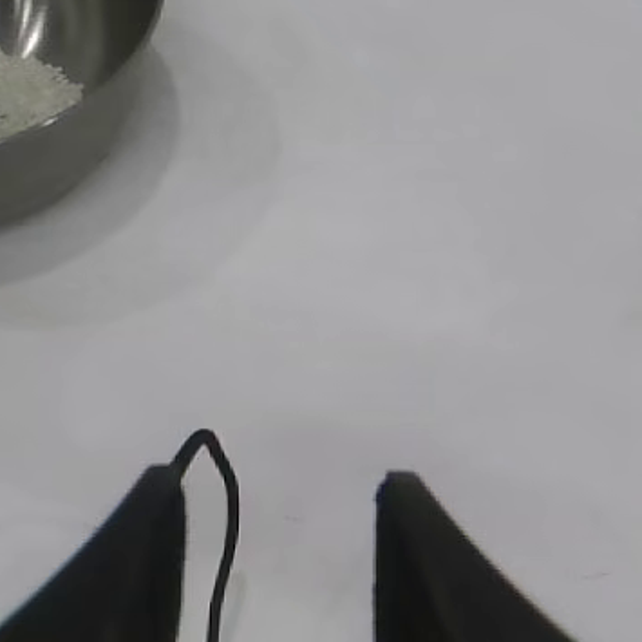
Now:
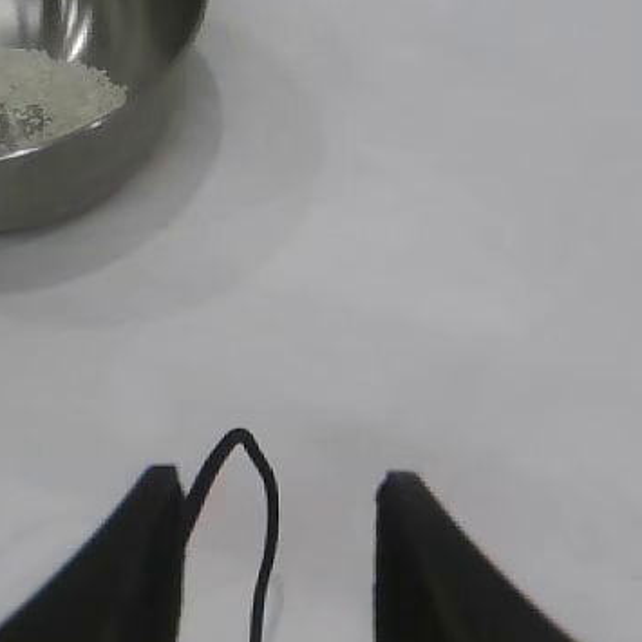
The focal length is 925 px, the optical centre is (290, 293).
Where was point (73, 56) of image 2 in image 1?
[27, 53]
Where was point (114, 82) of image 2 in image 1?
[70, 80]
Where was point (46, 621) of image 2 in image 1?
on the gripper
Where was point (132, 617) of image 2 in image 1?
on the gripper
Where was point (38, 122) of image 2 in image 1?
out of view
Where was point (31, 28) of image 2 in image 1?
out of view
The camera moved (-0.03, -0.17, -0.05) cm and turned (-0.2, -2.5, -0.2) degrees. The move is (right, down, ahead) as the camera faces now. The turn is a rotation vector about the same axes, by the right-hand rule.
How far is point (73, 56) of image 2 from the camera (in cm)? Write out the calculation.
In image 1: (27, 53)
Lens distortion: small
Corrected for the turn = (27, 53) rotated by (0.2, 2.5, 0.2) degrees = (71, 51)
Parallax in y = 51 - 56 = -5 px, too small to triangulate
Depth: about 44.1 cm
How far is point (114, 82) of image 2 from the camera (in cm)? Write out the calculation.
In image 1: (70, 80)
Lens distortion: small
Corrected for the turn = (70, 80) rotated by (0.2, 2.5, 0.2) degrees = (113, 78)
Parallax in y = 78 - 82 = -4 px, too small to triangulate
Depth: about 42.9 cm
